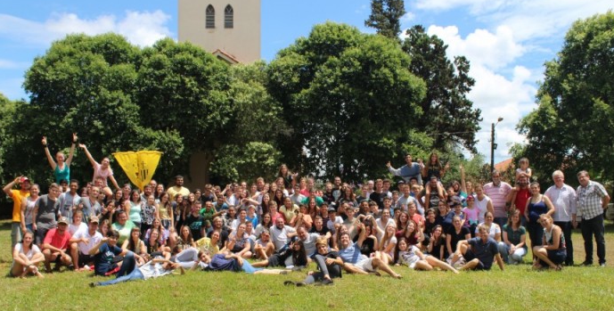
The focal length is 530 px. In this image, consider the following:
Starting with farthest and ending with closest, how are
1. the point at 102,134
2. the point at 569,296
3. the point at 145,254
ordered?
the point at 102,134 > the point at 145,254 > the point at 569,296

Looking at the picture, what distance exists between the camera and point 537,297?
8088 millimetres

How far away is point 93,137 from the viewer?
24.7 m

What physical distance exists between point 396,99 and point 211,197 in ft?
48.5

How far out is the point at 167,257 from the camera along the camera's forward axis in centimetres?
1089

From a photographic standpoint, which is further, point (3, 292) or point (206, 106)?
point (206, 106)

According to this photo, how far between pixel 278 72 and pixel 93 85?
29.1ft

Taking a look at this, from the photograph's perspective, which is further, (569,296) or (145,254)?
(145,254)

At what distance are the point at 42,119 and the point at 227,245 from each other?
17.0 metres

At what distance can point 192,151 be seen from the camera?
28474 mm

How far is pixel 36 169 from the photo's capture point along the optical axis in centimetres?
2528

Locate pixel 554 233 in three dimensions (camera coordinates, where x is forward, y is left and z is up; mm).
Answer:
(10270, -4767, -1491)

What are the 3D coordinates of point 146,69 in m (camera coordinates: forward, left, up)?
(25.81, 7.79, 4.20)

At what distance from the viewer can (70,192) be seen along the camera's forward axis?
39.9ft

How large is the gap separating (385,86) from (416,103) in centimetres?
270

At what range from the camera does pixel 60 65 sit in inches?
982

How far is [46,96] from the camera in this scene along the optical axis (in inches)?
996

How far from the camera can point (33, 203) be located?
11496 mm

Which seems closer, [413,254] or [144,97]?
[413,254]

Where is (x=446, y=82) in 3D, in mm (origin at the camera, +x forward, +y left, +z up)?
(37297, -9800, 5120)

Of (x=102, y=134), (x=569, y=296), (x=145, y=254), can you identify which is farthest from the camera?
(x=102, y=134)

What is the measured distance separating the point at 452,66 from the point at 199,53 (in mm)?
19187

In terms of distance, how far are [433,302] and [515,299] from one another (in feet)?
4.06
